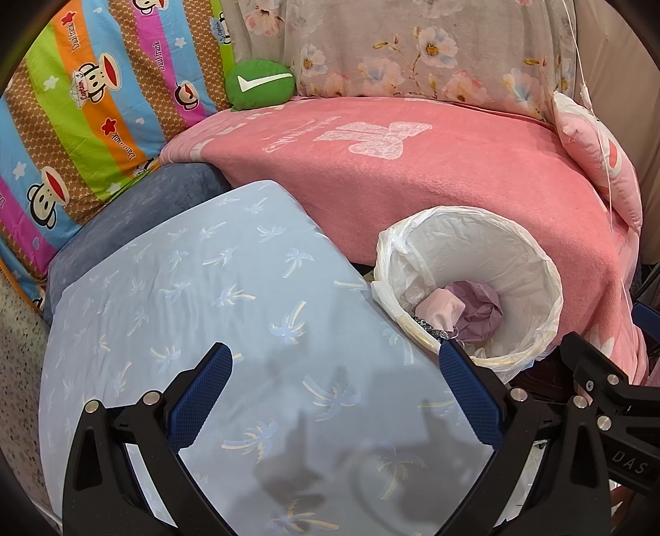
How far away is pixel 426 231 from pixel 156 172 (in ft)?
3.427

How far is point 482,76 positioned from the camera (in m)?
0.586

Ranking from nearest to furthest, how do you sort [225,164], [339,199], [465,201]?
[465,201] < [339,199] < [225,164]

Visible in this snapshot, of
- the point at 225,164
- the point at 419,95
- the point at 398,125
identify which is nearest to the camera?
the point at 398,125

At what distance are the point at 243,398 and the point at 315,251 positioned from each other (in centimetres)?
20.2

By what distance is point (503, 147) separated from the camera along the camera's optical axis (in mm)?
445

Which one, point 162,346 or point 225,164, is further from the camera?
point 225,164

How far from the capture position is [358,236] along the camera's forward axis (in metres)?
0.511

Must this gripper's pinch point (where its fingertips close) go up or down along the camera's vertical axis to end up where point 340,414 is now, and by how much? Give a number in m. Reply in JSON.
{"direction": "down", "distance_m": 0.088}

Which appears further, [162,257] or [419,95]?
[419,95]

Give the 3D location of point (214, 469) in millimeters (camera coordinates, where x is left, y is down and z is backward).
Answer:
(109, 179, -154)

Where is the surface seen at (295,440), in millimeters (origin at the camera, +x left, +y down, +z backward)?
(34, 144, -177)

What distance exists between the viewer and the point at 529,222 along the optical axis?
0.974 feet

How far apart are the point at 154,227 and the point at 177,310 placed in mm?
295

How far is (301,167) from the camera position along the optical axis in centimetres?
49.0

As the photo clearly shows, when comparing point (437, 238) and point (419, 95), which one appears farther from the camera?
point (419, 95)

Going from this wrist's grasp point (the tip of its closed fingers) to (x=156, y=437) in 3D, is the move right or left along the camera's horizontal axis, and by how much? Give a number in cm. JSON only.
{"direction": "left", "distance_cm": 5.0}

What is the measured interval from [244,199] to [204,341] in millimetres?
301

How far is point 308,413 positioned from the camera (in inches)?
7.63

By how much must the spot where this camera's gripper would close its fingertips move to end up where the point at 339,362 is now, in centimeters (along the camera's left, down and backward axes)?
(-0.3, 5.1, -9.3)

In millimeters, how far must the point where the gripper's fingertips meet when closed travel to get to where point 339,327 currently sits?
121

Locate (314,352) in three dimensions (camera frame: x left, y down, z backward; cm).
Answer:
(2.0, 7.9, -23.4)

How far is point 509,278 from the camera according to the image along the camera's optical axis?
33.3 cm

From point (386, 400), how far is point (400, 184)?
33.1 centimetres

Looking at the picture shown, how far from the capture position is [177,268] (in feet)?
1.127

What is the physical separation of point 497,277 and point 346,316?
0.275 m

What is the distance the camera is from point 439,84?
0.712 meters
